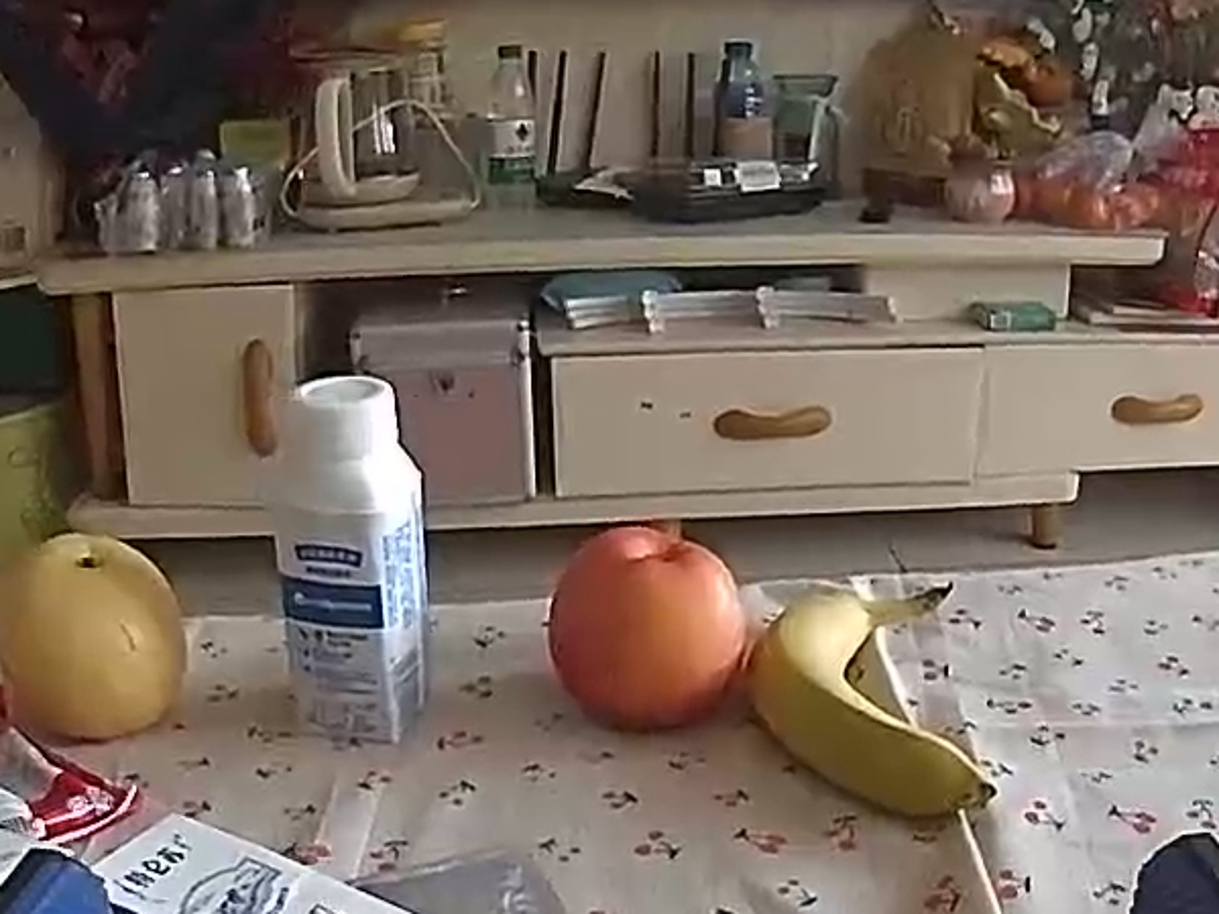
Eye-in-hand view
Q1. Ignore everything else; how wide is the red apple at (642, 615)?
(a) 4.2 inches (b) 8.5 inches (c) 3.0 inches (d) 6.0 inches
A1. c

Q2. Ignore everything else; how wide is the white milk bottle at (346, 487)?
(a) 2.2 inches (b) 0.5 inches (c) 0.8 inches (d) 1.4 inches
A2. a

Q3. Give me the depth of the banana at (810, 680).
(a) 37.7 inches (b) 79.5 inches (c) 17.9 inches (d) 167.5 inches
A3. c

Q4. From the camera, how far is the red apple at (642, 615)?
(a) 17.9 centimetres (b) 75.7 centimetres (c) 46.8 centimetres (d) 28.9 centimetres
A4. c

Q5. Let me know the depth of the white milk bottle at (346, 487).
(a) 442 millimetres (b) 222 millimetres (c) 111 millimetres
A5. a

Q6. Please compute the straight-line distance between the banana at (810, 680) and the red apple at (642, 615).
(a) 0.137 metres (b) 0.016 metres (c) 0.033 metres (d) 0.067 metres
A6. d

